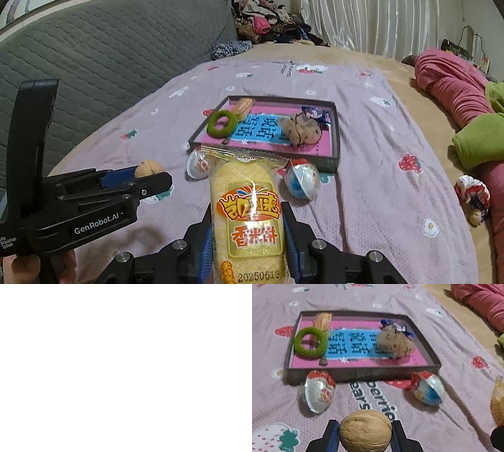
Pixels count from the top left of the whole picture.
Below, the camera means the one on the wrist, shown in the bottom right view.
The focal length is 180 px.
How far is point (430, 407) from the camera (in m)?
0.29
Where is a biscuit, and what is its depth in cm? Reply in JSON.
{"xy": [323, 321], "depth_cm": 41.0}
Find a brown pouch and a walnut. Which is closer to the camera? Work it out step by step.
Brown pouch: at (396, 345), depth ≈ 35.1 cm
Walnut: at (365, 434), depth ≈ 10.1 cm
Compare the depths: 10.1 < 35.1
Answer: walnut
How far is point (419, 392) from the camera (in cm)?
28.6
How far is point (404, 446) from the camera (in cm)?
9.2
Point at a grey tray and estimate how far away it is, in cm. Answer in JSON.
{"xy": [363, 374], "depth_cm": 32.3}
